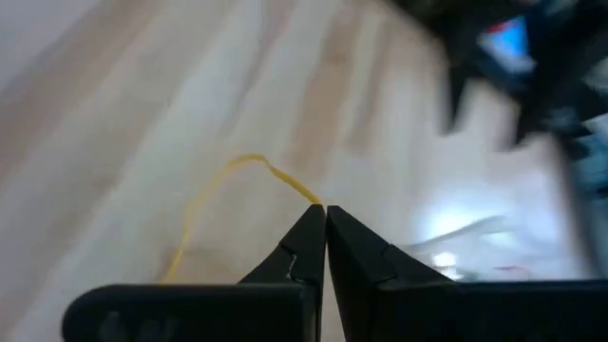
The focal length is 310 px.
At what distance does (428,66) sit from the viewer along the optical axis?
419 mm

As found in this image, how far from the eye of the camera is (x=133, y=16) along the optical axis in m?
0.226

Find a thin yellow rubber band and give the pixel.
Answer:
(205,205)

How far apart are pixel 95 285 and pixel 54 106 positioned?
10.6 cm

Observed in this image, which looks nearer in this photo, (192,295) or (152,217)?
(192,295)

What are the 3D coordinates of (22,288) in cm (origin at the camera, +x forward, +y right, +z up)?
(14.5, -13.3, -5.6)

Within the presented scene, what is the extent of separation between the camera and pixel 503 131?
457 mm

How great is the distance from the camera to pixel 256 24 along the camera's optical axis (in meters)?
0.287

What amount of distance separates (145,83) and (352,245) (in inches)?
7.79

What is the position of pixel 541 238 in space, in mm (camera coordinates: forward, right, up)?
(397, 310, -89)

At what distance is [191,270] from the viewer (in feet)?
0.604

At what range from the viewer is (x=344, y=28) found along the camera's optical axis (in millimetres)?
354

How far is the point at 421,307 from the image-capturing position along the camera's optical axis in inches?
1.82

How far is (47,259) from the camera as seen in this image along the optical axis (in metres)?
0.153

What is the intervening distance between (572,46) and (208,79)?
8.87 inches

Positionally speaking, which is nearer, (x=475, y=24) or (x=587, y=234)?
(x=475, y=24)

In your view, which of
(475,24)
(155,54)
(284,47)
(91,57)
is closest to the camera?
(475,24)

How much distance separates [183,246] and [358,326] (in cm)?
14.3
